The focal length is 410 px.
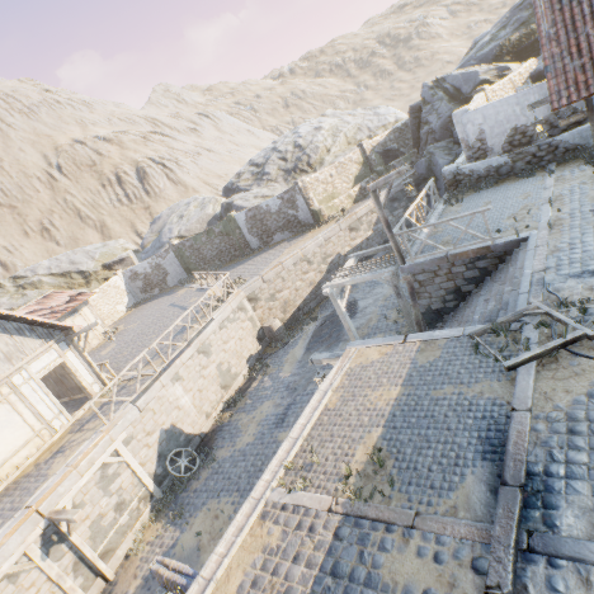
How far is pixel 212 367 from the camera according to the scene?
728 inches

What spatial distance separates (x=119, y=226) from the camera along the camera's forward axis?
55.4m

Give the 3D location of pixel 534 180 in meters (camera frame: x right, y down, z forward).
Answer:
(8.85, -4.30, 15.57)

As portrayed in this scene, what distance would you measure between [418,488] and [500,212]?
11.3 metres

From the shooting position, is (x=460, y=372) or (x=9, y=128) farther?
(x=9, y=128)

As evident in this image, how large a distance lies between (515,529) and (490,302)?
7.15 m

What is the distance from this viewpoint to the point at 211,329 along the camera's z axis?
18.9 metres

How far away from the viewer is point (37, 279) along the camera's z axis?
3488 cm

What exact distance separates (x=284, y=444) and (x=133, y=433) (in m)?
8.29

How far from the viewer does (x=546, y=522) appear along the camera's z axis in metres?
4.91

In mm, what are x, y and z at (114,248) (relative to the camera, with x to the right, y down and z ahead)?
(-17697, -4675, 39012)

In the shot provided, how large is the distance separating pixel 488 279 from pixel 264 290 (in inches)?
488

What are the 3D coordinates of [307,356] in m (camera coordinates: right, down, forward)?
(0.48, 2.80, 19.03)

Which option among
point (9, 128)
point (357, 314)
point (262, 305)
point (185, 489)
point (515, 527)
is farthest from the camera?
point (9, 128)

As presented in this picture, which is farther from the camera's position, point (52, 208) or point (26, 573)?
point (52, 208)

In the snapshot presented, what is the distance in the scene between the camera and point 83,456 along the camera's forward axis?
1252cm

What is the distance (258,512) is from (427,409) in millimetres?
3600

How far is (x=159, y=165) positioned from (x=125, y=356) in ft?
157

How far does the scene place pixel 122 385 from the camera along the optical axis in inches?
678

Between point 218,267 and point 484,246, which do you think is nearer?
point 484,246

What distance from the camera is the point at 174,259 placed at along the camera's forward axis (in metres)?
33.6

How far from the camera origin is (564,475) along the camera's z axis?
5316mm

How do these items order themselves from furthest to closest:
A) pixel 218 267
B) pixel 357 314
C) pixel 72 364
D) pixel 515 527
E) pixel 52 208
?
pixel 52 208
pixel 218 267
pixel 357 314
pixel 72 364
pixel 515 527
